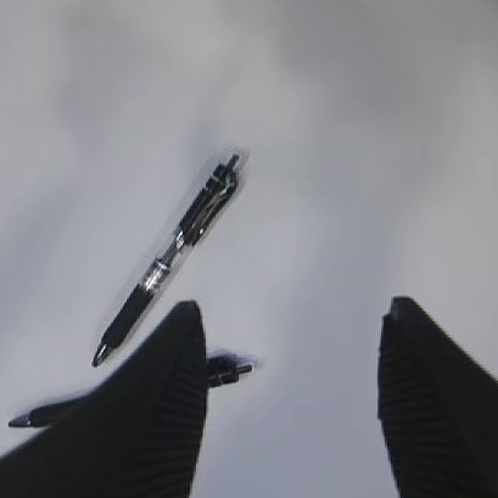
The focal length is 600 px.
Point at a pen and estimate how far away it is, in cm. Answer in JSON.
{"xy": [220, 186], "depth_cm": 33.2}
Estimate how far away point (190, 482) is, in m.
0.11
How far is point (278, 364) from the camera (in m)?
0.34
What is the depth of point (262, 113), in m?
0.34
